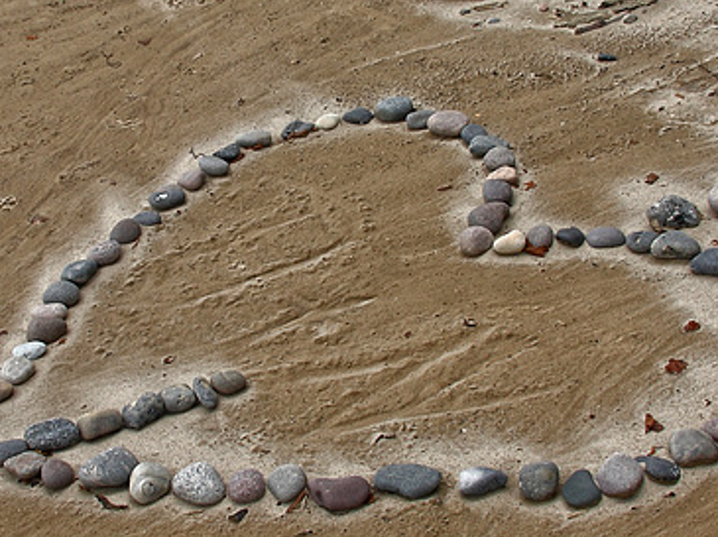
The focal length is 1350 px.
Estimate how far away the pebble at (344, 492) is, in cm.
333.0
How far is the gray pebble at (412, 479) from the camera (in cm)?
333.4
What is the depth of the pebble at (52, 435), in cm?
366.6
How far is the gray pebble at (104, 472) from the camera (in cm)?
353.9
